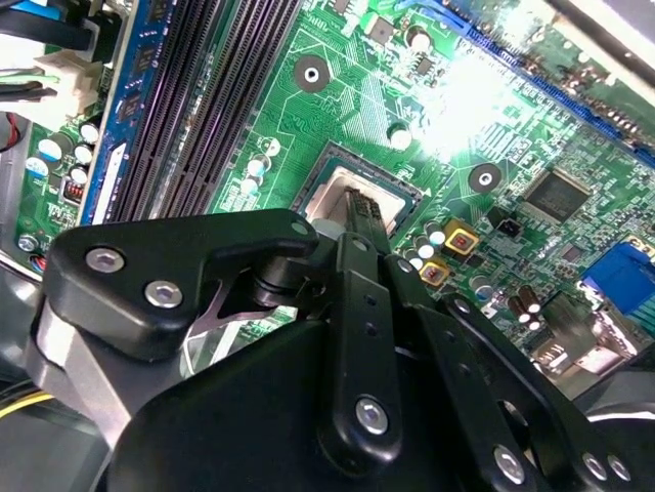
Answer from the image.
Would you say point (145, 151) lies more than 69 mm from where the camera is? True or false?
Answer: True.
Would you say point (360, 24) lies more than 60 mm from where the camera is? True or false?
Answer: True.
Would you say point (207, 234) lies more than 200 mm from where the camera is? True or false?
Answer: False.
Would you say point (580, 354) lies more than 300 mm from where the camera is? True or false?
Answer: False.
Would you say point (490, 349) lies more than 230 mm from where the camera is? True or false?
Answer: False.
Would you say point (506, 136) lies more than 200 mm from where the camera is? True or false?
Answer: False.
